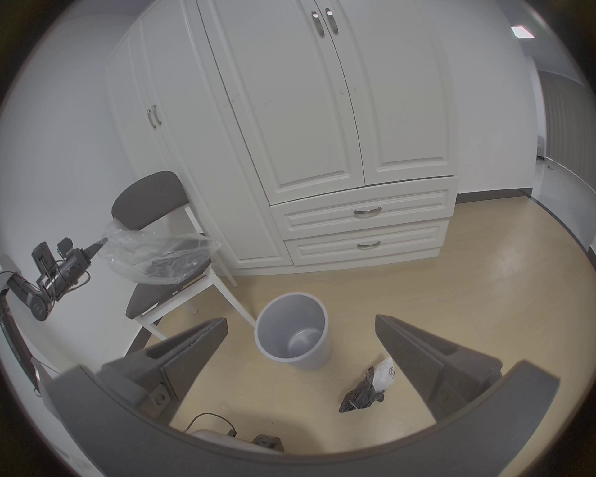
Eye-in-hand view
Q1. Tell me the distance between the camera and pixel column 304, row 303. (in centimeters) Roughly is fine.
A1. 53

Q2. How far back from the lens is pixel column 325, row 161, in centimeters? Roughly is fine.
A2. 54

Q3. Is pixel column 190, row 140 further away from the camera than pixel column 299, row 258? Reply YES or NO.
A3. NO

Q4. Is pixel column 378, row 190 or is pixel column 375, row 379 the farther one from the camera?
A4. pixel column 378, row 190

